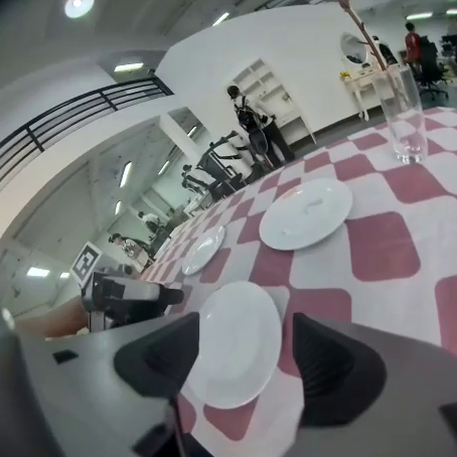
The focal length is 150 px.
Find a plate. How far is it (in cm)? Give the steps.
Position in the image: (313, 208)
Opposite edges: (259, 235), (352, 193)
Span in pixels = √((352 − 259)² + (235 − 193)²) = 102 px
Physical span ≈ 15.2 cm
Distance from the camera = focal length × physical span ÷ span in pixels = 150 × 15.2 ÷ 102 = 22.4 cm
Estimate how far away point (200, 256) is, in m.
0.366
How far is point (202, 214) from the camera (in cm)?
65.9
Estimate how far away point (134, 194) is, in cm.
448.1
